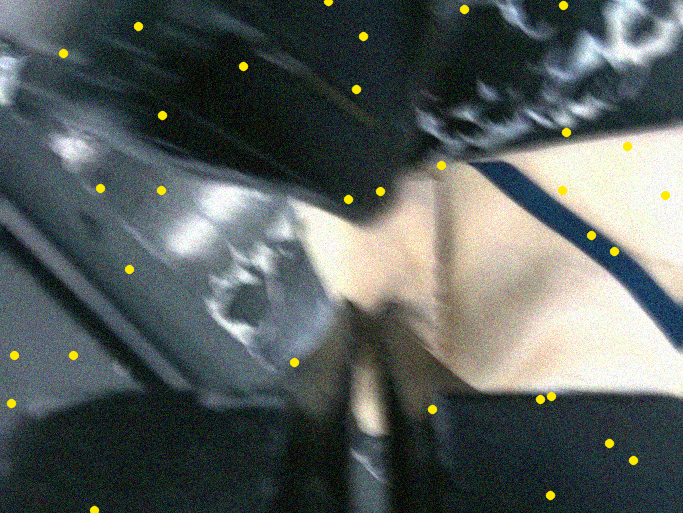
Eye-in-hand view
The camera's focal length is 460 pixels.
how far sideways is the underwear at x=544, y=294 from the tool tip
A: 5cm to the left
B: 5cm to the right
B

